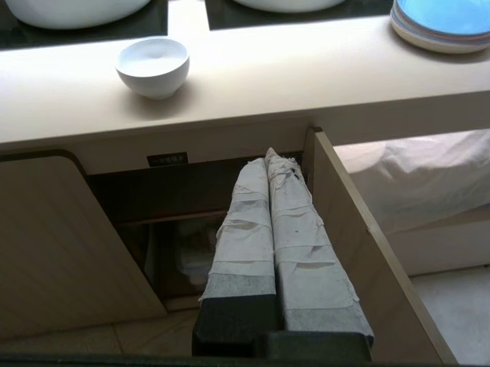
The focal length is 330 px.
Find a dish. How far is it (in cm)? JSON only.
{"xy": [153, 64], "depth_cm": 55.1}
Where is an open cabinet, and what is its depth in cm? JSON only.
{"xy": [167, 214], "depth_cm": 91.7}
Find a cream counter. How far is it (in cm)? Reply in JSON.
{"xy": [40, 102], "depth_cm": 53.6}
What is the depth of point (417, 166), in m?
0.84
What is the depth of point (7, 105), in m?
0.53
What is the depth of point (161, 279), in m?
1.21
